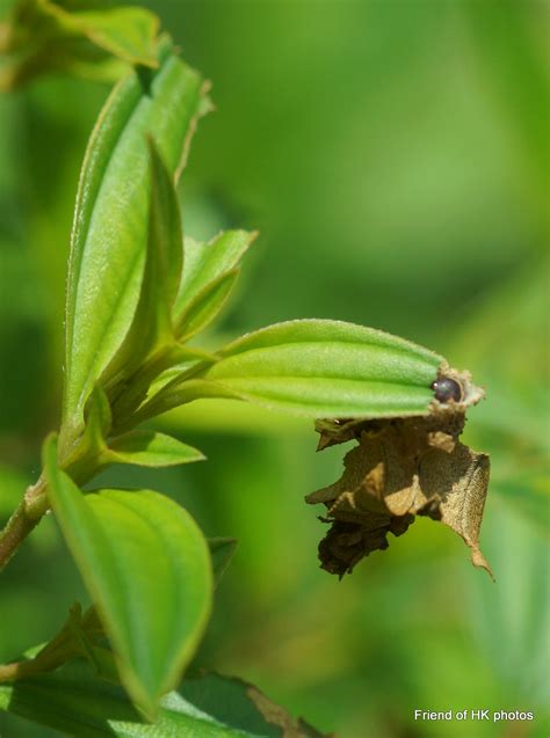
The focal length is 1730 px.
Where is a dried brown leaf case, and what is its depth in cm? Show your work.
Location: (404, 477)
Endpoints: (320, 549), (483, 394)
Span in pixels = sqrt((483 - 320)^2 + (549 - 394)^2) = 225 px
Physical span: about 2.2 cm
Depth = focal length * physical span / span in pixels = 1730 * 2.2 / 225 = 16.9 cm
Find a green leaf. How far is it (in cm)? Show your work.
Location: (120, 217)
Endpoints: (64, 429), (165, 39)
Span in pixels = sqrt((165 - 64)^2 + (429 - 39)^2) = 403 px
Physical span: about 4.5 cm
Depth = focal length * physical span / span in pixels = 1730 * 4.5 / 403 = 19.3 cm
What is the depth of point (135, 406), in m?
0.176
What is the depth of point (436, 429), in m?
0.173
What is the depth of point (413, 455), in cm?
17.3
